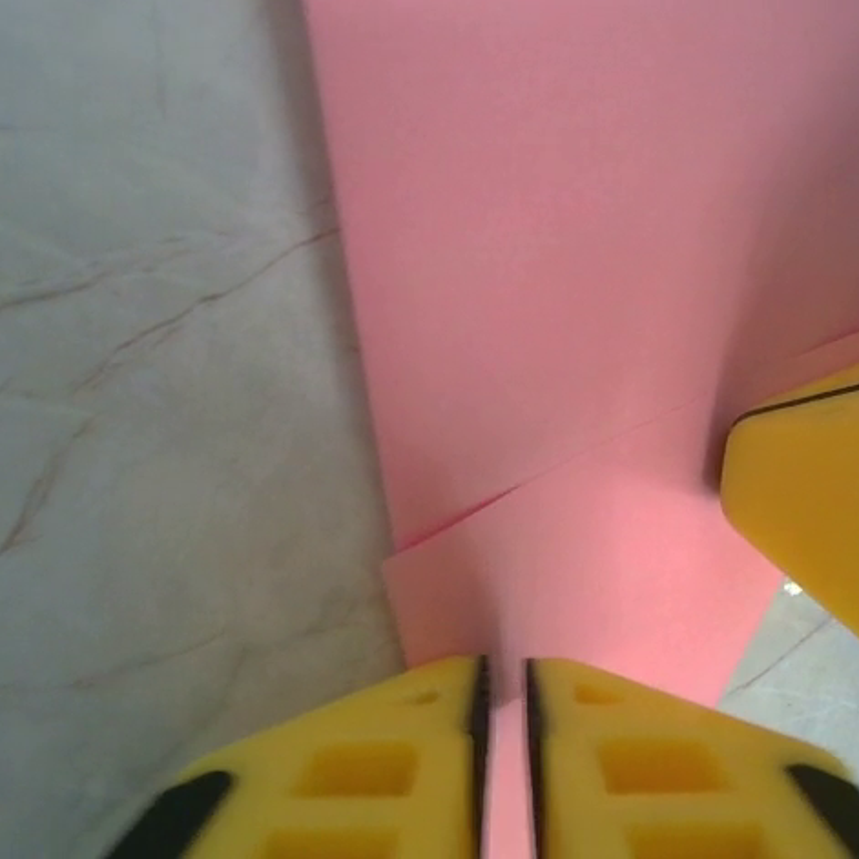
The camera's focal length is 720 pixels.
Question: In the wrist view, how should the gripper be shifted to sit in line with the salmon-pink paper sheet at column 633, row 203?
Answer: 1.6 cm to the right; 5.8 cm up

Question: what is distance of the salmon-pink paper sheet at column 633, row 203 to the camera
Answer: Around 8.7 cm

